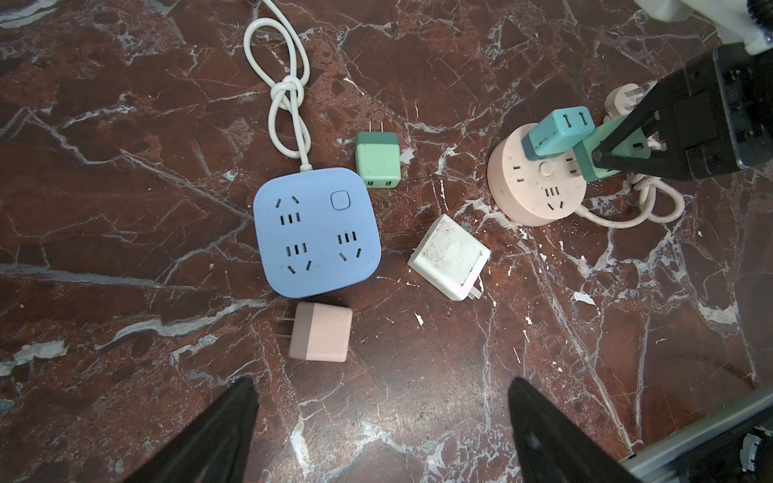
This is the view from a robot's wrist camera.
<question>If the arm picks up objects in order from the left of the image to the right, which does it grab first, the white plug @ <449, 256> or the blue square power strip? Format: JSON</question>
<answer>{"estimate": "the blue square power strip"}</answer>
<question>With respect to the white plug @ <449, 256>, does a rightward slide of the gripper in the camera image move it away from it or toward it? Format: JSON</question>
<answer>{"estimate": "toward it"}</answer>
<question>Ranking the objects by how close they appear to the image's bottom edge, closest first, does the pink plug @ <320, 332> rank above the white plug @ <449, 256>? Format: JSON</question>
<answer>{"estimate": "yes"}</answer>
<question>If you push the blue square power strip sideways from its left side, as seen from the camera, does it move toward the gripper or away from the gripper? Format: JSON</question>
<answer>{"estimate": "toward the gripper"}</answer>
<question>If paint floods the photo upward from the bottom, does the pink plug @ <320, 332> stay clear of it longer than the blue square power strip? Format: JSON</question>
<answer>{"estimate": "no"}</answer>
